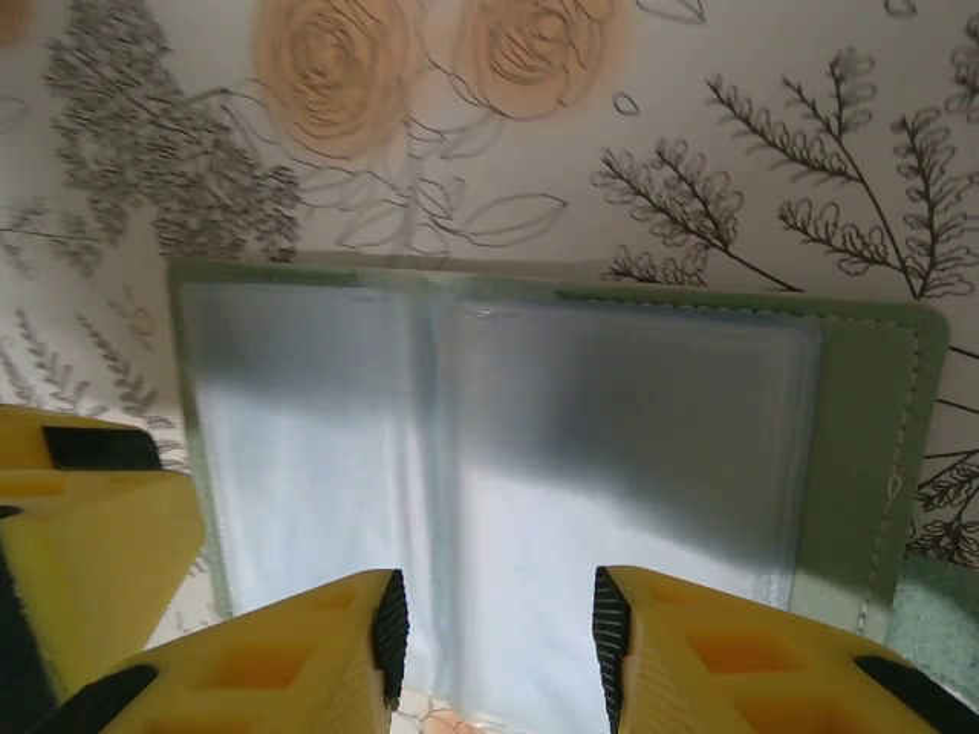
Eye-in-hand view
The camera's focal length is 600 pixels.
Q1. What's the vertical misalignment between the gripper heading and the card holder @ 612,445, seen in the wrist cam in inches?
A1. up 0.6

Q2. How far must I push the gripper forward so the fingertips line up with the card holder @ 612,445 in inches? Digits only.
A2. 0.8

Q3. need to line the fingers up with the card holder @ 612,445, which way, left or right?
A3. right

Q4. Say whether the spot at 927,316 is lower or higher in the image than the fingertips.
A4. higher

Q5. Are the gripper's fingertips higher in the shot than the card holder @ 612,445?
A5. no

